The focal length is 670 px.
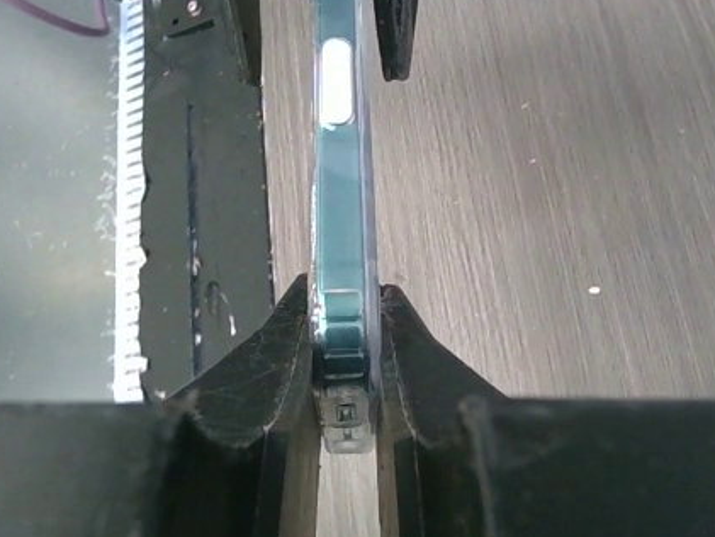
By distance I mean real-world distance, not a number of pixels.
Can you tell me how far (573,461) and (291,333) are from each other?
80 mm

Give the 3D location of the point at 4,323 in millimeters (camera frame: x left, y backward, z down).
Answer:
(271, -513, 42)

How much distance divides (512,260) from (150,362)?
247 mm

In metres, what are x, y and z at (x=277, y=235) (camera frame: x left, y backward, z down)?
(0.051, -0.431, -0.022)

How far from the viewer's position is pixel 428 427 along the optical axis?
0.232ft

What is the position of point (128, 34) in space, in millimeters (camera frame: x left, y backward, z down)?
(185, -524, -188)

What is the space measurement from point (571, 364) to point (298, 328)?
26.2cm

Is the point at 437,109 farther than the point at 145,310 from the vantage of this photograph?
No

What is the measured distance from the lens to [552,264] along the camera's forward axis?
35.6cm

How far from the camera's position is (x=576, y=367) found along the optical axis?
0.34 meters

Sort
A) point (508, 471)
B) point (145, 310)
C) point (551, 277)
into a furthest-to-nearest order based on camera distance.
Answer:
point (145, 310) > point (551, 277) > point (508, 471)

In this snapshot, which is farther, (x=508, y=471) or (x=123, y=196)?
(x=123, y=196)

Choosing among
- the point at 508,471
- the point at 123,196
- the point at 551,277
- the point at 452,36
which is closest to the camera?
the point at 508,471

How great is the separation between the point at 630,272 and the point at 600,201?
41 millimetres

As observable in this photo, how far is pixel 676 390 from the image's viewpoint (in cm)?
32.1

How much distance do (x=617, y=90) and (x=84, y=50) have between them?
0.42 meters

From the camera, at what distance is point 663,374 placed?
1.064 feet

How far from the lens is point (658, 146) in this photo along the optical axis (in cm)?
34.5

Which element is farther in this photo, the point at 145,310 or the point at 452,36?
the point at 145,310

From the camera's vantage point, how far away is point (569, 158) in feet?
1.19

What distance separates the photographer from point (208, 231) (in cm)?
45.3

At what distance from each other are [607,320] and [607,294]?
1.3 cm

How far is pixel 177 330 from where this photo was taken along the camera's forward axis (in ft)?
1.46
